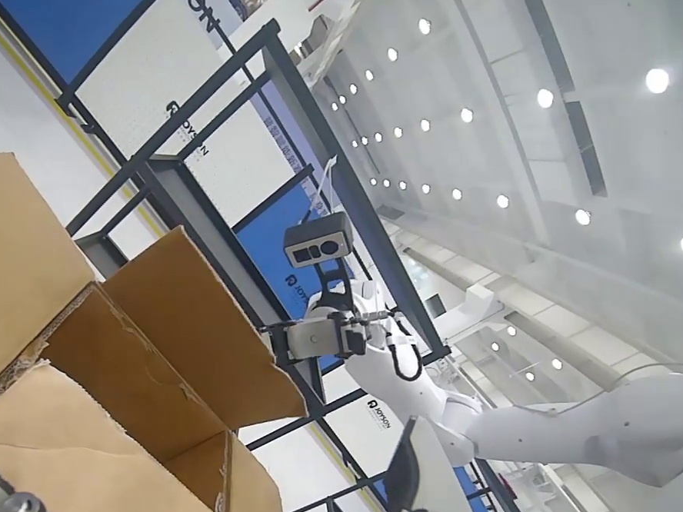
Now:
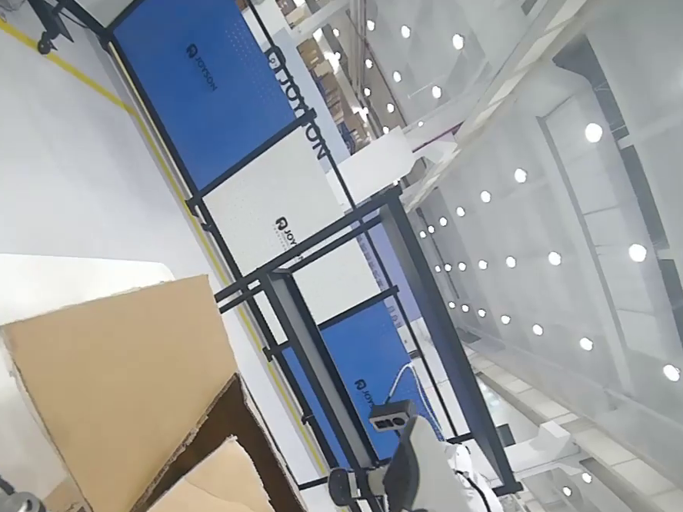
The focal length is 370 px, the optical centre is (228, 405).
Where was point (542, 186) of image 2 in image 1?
[447, 36]
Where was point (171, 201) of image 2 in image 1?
[37, 103]
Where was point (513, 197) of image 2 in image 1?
[419, 52]
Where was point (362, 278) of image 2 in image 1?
[273, 161]
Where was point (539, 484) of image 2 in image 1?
[470, 345]
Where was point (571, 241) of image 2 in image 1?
[480, 93]
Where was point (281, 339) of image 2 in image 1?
hidden
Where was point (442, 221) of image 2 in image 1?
[352, 88]
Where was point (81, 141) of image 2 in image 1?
out of view
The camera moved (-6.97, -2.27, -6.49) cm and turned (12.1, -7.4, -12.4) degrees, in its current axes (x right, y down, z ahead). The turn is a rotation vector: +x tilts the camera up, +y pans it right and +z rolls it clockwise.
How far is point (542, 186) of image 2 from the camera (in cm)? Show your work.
Match in image 1: (447, 36)
Lens distortion: too large to triangulate
Estimated depth ≈ 413.4 cm
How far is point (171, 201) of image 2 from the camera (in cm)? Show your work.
Match in image 1: (37, 103)
Lens distortion: too large to triangulate
Estimated depth ≈ 274.0 cm
